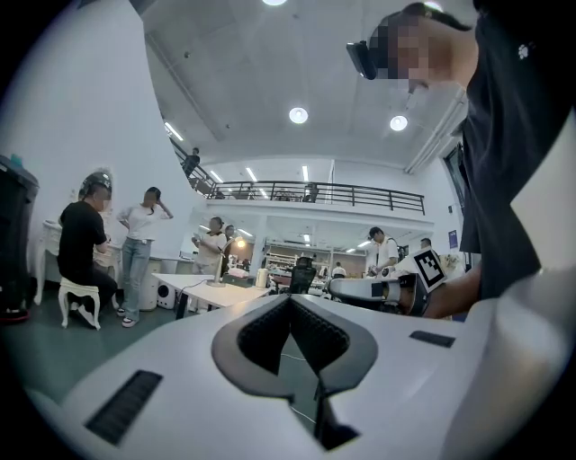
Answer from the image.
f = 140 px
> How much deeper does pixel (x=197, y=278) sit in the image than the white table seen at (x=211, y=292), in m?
approximately 0.27 m
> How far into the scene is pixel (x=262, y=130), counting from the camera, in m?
approximately 4.68 m
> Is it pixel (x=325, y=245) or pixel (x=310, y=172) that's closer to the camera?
pixel (x=325, y=245)
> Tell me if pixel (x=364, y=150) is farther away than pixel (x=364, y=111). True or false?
true
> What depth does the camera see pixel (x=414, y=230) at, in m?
approximately 3.20 m
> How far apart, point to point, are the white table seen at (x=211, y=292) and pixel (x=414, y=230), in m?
approximately 4.93 m
